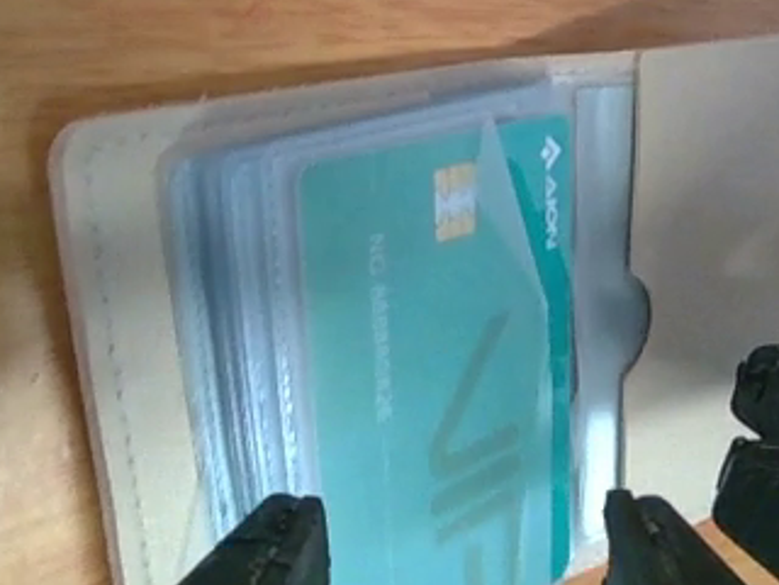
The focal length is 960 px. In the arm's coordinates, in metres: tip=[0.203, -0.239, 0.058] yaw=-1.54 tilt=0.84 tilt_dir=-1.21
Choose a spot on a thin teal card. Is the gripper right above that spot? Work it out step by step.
Thin teal card: pixel (432, 240)
Spot straight below the gripper: (237, 424)
Offset right in the picture ≈ 0.030 m
Offset up in the picture ≈ 0.020 m
Picture right, in the arm's axes = (cos(yaw), sin(yaw)) = (cos(-1.54), sin(-1.54)) = (0.031, -1.000)
Picture up, in the arm's axes = (-sin(yaw), cos(yaw)) = (1.000, 0.031)
Move = offset right × picture right + offset up × picture up = 0.030 × (0.031, -1.000) + 0.020 × (1.000, 0.031) = (0.021, -0.029) m
Goal = tip + move = (0.203, -0.239) + (0.021, -0.029) = (0.224, -0.268) m
Distance to move = √(0.021² + (-0.029)²) = 0.036 m
Lined up (within 0.02 m)? 0.036 ≥ 0.02, so no
